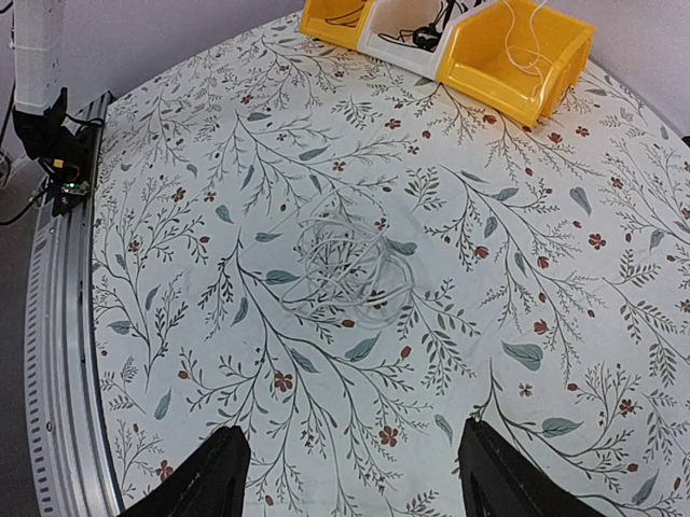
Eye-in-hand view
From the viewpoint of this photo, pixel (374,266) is 30 cm away.
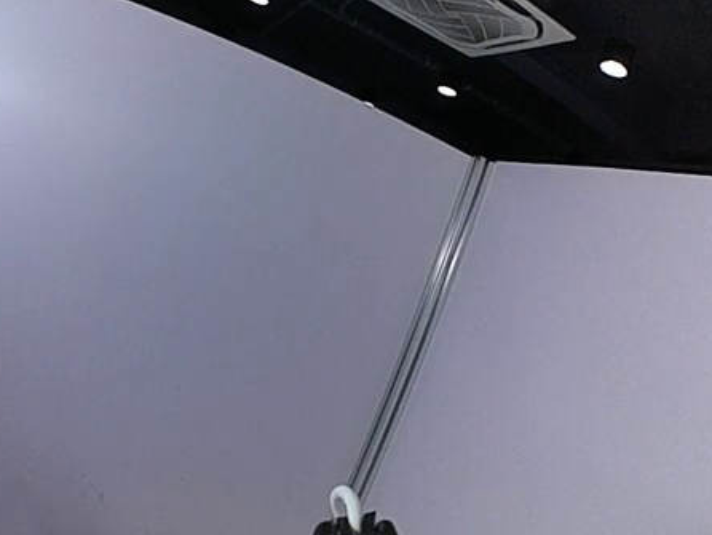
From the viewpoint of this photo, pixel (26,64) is 61 cm away.
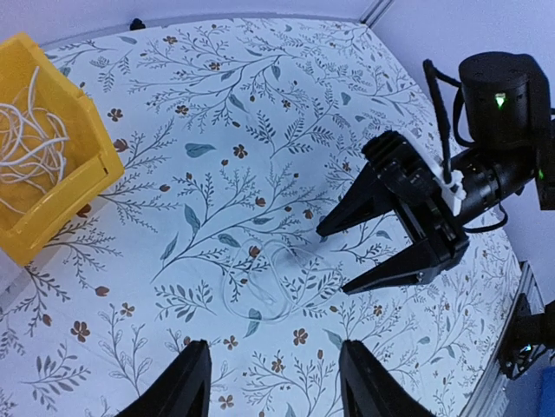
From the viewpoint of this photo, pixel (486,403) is 33 cm away.
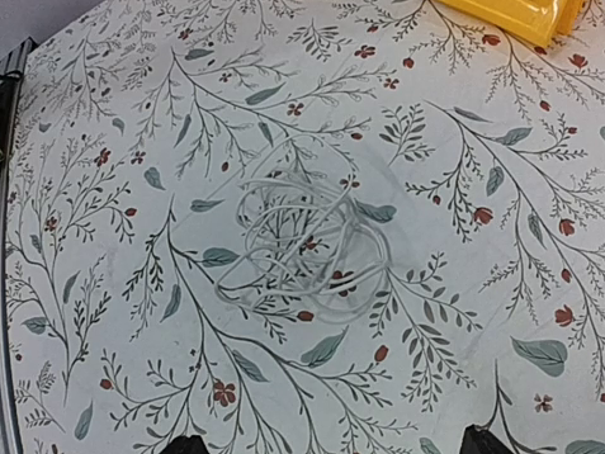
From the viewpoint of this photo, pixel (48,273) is 32 cm away.
